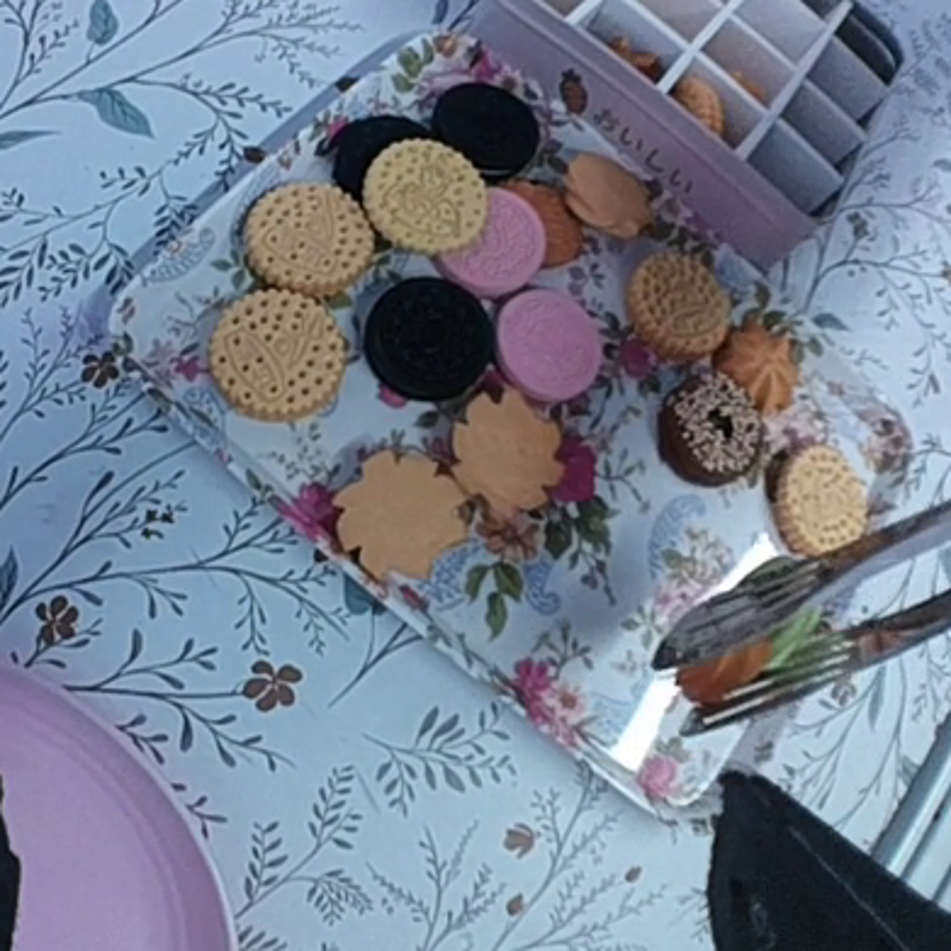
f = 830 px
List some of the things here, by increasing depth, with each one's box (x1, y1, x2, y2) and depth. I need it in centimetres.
orange cookie: [336, 450, 469, 581]; 27.3 cm
orange cookie: [452, 389, 564, 520]; 28.5 cm
beige round cookie: [209, 289, 348, 421]; 28.5 cm
floral tray: [109, 34, 910, 812]; 28.7 cm
black round cookie: [362, 277, 494, 401]; 29.5 cm
beige round cookie: [246, 185, 375, 297]; 29.9 cm
black round cookie: [659, 372, 766, 486]; 29.9 cm
beige round cookie: [362, 139, 489, 255]; 30.3 cm
beige round cookie: [776, 445, 868, 557]; 30.6 cm
pink round cookie: [496, 289, 603, 404]; 30.7 cm
pink round cookie: [435, 190, 547, 299]; 31.1 cm
black round cookie: [326, 114, 433, 199]; 31.6 cm
orange cookie: [715, 314, 800, 416]; 31.8 cm
beige round cookie: [625, 253, 732, 362]; 31.9 cm
orange cookie: [564, 153, 652, 241]; 32.0 cm
orange cookie: [503, 180, 584, 268]; 32.4 cm
black round cookie: [431, 83, 542, 182]; 32.8 cm

